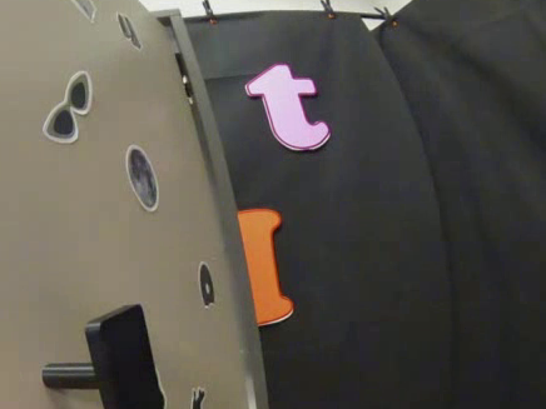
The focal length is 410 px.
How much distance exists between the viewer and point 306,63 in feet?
3.632

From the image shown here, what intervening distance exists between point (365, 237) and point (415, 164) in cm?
28.5

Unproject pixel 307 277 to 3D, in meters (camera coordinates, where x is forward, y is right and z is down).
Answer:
(0.974, 0.085, 0.194)

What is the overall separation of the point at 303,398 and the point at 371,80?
1000 mm

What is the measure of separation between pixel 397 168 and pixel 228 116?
1.507ft

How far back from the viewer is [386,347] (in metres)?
0.976

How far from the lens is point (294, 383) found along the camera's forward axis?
91.8 centimetres

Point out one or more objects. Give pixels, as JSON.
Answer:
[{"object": "shoe cabinet door", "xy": [39, 217]}]

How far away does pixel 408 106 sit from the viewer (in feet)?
3.751

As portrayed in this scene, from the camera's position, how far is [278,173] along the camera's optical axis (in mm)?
1015

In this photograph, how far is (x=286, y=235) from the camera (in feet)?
3.229

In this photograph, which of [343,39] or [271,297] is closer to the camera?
[271,297]

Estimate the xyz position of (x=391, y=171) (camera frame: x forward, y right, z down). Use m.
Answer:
(1.075, 0.318, -0.112)

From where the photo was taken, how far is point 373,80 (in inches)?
44.54

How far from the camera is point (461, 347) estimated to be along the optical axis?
3.285 feet

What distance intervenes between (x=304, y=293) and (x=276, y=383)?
262 millimetres
